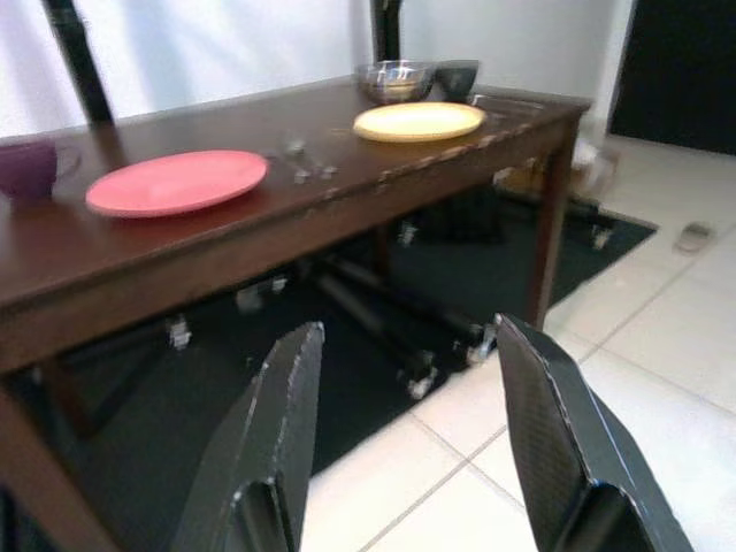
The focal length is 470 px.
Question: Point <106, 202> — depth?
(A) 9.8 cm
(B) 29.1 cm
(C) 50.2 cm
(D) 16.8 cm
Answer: (C)

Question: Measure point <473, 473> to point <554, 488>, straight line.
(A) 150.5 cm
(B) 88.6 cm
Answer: (B)

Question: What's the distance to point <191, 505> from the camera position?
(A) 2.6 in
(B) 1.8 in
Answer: (A)

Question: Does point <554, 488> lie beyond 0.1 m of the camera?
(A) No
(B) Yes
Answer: (A)

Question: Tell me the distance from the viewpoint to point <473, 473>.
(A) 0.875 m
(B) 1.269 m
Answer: (A)

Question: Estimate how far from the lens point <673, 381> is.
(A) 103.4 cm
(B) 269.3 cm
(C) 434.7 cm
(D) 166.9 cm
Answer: (A)

